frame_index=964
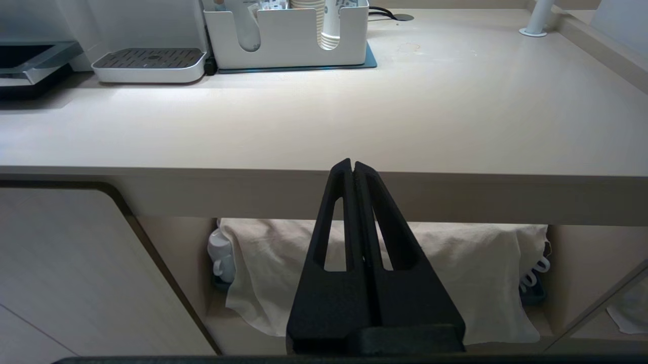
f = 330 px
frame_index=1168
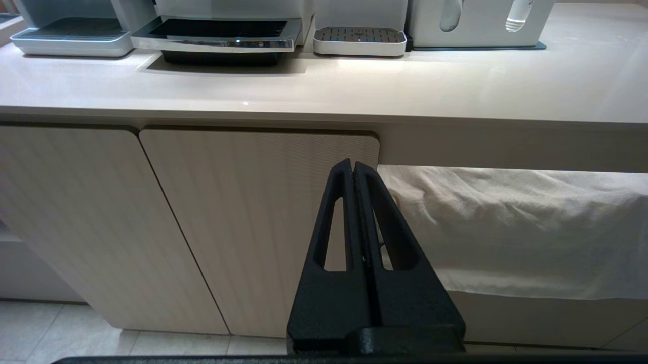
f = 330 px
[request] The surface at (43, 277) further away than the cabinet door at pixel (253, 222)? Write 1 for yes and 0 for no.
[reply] 1
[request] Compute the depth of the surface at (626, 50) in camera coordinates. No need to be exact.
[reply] about 70 cm
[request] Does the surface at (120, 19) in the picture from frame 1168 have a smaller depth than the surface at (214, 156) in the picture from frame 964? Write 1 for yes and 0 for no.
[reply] 0
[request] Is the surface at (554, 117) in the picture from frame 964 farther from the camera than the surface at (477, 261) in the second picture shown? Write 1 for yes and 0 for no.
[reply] 0
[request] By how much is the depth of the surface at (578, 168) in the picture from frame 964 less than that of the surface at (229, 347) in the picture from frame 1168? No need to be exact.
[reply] 71 cm
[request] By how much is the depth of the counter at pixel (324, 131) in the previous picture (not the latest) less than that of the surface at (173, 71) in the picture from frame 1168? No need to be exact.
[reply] 16 cm
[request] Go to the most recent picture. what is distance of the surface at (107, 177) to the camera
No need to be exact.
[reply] about 61 cm
